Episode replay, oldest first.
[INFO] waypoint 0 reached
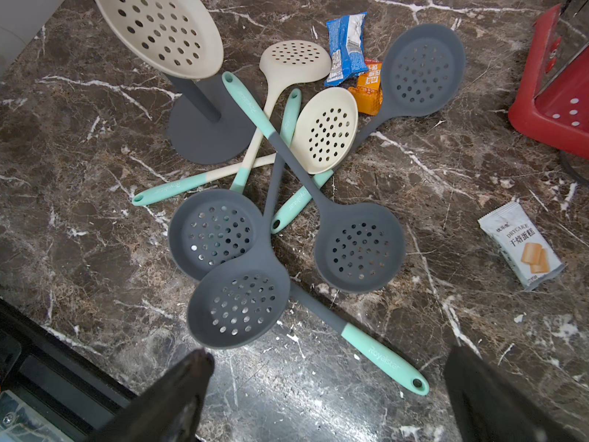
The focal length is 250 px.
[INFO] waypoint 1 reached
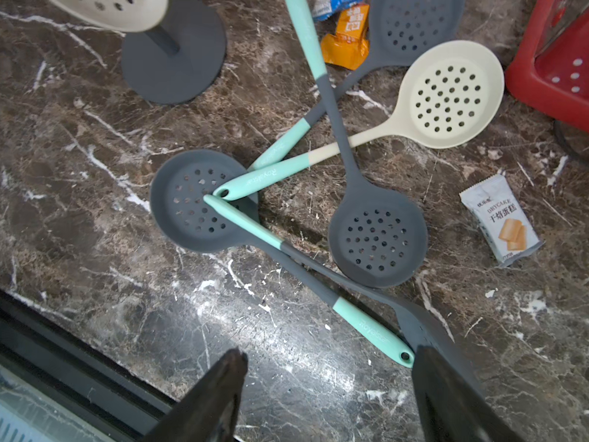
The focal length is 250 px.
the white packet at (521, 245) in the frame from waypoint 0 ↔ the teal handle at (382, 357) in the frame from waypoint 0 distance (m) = 0.190
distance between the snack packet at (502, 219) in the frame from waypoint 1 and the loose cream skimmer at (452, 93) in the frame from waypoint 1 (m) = 0.140
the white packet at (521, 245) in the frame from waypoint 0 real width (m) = 0.047
